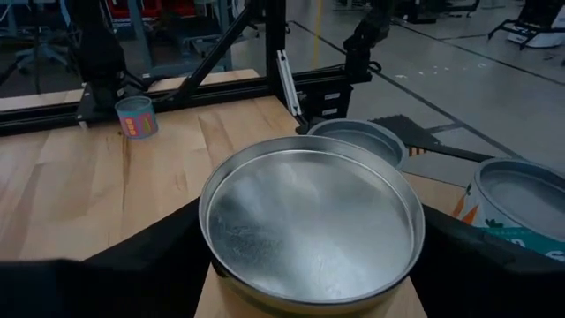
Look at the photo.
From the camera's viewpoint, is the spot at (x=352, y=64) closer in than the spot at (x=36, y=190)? Nope
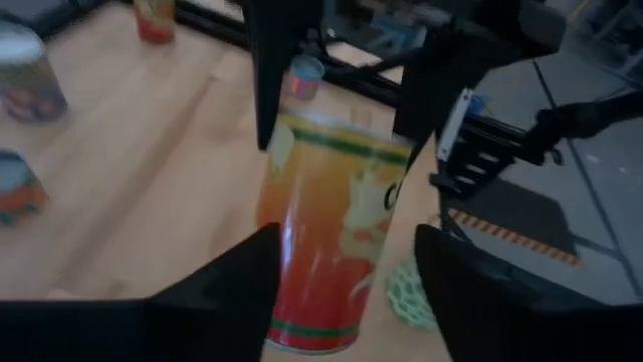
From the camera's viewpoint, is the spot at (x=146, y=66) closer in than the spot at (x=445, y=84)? Nope
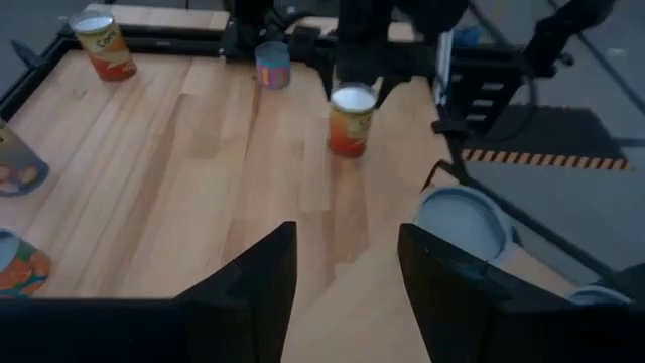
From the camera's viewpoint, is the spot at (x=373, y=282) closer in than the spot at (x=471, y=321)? Nope
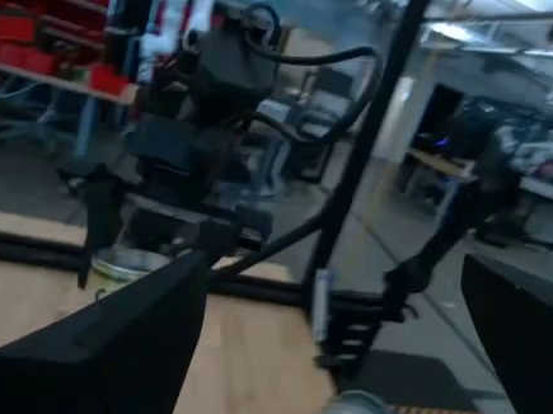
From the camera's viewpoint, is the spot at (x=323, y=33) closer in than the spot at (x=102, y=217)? Nope
